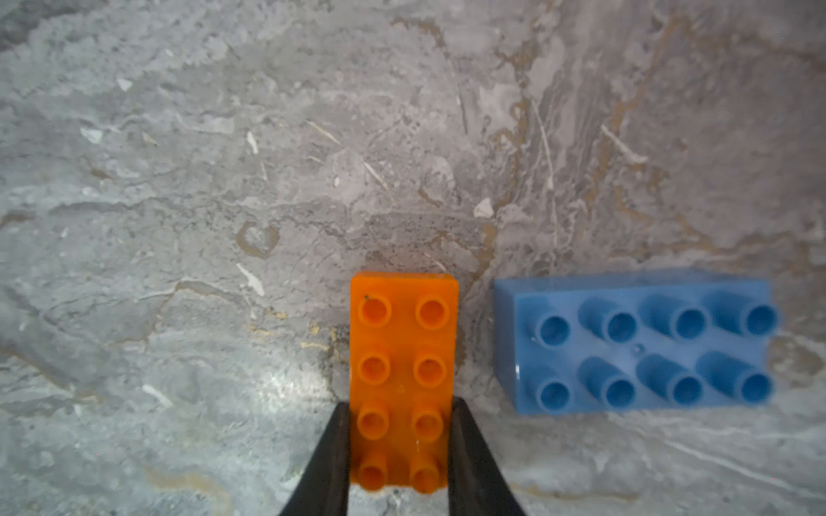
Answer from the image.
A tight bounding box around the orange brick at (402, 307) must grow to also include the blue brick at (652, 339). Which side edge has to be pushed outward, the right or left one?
right
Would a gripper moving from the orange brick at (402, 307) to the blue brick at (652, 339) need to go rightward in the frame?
yes
